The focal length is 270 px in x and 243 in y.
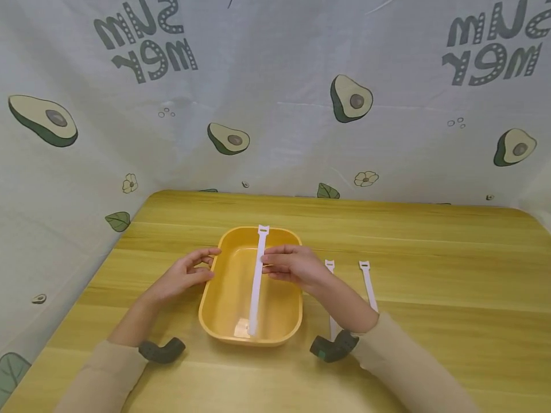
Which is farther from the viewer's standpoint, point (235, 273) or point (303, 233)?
point (303, 233)

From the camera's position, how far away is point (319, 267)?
413 millimetres

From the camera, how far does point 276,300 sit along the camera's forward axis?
497 mm

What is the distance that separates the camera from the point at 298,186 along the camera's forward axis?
70.4cm

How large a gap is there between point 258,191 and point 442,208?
18.49 inches

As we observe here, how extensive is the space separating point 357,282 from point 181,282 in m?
0.330

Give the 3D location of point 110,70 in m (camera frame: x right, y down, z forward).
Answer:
(-0.281, -0.256, 0.448)

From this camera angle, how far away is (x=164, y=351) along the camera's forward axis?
1.314ft

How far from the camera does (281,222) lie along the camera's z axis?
641 mm

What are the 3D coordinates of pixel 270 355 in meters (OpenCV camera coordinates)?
(-0.008, 0.263, 0.427)

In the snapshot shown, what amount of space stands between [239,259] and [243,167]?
0.259 metres

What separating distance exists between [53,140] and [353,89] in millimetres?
527

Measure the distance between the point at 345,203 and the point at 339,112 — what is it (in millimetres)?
258

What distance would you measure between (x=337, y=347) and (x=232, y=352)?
0.174 m

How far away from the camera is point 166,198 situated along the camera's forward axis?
0.702 m

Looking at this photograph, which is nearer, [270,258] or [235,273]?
[270,258]

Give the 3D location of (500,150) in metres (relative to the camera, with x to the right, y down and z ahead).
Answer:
(0.477, -0.131, 0.576)

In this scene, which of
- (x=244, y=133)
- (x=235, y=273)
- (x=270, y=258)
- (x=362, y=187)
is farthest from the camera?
(x=362, y=187)

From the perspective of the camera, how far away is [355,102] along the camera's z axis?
20.68 inches

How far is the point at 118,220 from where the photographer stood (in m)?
0.609

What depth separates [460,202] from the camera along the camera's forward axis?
69.1cm

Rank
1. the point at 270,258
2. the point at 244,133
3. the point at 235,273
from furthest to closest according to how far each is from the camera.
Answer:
the point at 244,133
the point at 235,273
the point at 270,258

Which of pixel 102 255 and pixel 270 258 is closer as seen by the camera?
pixel 270 258
